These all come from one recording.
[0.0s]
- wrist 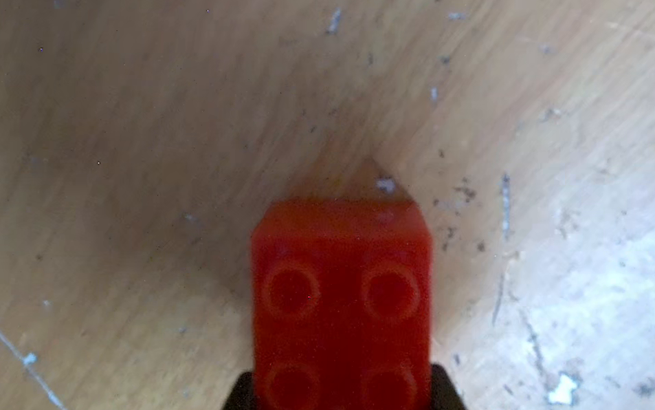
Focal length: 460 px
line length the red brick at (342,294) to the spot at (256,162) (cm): 3.7
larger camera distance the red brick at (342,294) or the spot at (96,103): spot at (96,103)
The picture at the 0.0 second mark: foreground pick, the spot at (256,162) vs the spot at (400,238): spot at (400,238)
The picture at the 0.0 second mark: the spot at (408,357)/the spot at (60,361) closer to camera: spot at (408,357)
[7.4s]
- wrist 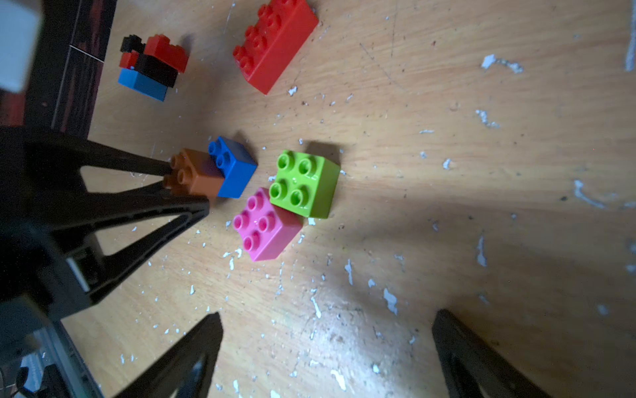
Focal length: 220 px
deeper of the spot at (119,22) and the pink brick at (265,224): spot at (119,22)
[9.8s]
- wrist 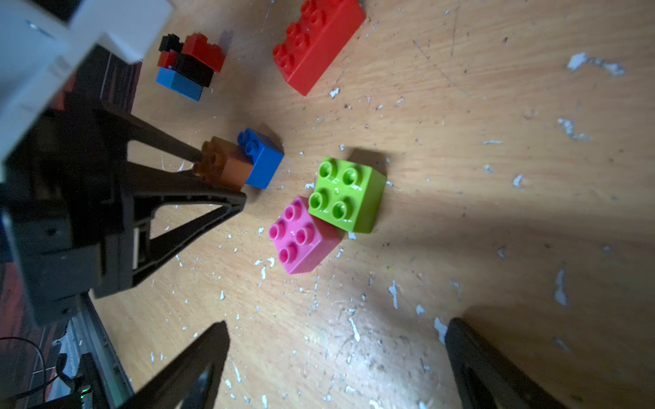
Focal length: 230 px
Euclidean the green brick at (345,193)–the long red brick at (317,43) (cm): 10.0
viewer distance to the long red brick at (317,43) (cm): 14.9
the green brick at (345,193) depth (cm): 11.6
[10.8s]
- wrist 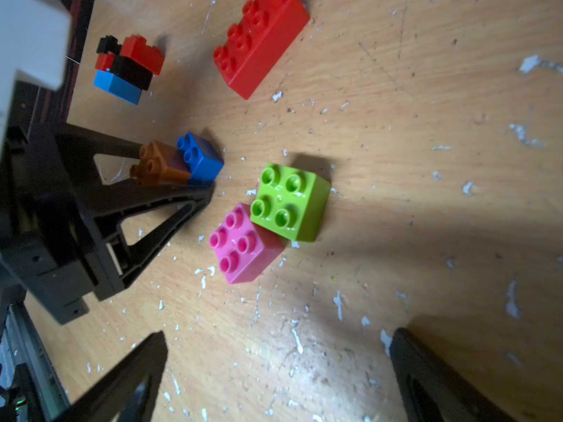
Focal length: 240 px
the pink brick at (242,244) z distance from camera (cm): 12.5
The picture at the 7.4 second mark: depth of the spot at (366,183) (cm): 12.3
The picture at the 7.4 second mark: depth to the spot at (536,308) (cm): 8.2
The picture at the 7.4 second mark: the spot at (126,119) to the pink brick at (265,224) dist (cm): 37.2
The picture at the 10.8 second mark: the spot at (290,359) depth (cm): 12.3
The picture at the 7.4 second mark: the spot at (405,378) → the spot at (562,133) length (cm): 11.4
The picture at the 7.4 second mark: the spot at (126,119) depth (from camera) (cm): 34.9
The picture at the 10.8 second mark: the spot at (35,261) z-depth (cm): 11.2
